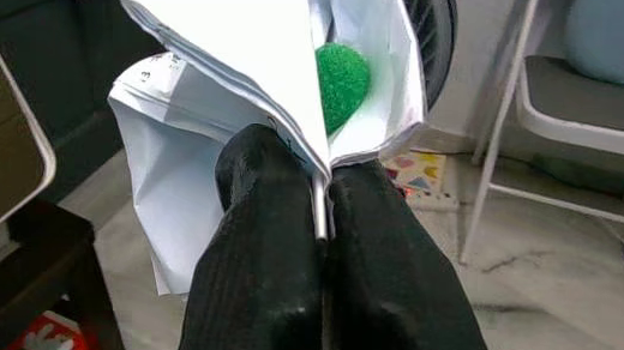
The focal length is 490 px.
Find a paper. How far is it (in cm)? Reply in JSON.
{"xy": [240, 8], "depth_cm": 8.9}
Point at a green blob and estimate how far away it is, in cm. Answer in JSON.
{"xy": [342, 68], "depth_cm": 9.9}
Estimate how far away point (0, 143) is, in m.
0.476
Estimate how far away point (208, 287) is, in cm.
6.1
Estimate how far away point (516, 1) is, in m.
1.142
